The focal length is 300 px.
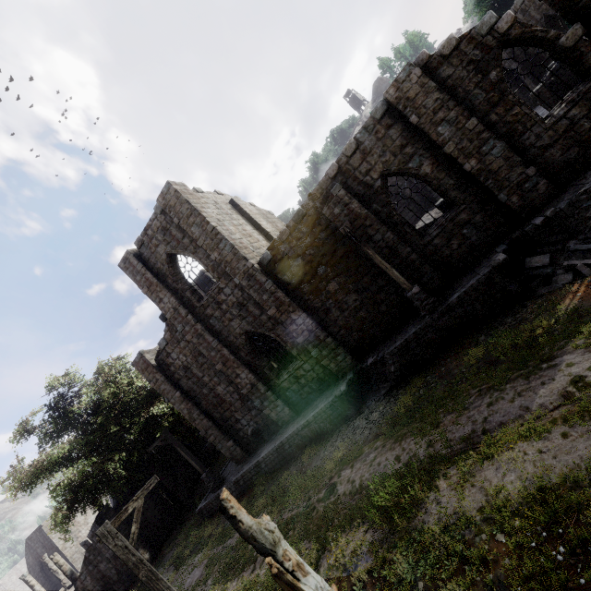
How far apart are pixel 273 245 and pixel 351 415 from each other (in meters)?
8.50

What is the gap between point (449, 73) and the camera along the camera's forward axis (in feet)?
34.7

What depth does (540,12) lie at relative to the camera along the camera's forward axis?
667 inches

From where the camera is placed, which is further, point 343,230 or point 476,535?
point 343,230

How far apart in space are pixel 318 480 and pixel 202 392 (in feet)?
31.3

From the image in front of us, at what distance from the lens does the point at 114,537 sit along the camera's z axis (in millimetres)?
6754

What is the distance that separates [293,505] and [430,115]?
15227mm

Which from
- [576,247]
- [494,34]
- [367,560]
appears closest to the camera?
[367,560]

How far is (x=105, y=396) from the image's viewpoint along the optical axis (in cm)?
1939

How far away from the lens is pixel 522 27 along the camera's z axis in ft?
32.0

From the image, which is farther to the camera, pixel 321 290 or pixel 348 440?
pixel 321 290

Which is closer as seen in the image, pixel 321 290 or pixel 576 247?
pixel 576 247

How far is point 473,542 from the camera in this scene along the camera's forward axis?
5.31 meters

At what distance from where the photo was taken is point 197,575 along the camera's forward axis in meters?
12.7

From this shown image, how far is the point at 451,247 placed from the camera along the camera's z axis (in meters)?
12.0

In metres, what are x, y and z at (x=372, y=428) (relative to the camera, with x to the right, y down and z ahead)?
(2.86, 4.95, 10.97)

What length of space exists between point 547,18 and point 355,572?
91.1 ft

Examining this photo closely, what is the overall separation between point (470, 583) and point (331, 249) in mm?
10960

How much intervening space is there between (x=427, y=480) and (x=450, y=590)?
7.34ft

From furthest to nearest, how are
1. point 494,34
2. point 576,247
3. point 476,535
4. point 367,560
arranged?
point 494,34, point 576,247, point 367,560, point 476,535

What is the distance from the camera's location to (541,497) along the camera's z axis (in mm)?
4988

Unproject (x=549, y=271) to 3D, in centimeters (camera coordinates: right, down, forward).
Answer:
(796, -74, 925)

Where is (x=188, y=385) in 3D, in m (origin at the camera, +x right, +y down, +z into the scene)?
(-6.46, 5.45, 17.89)
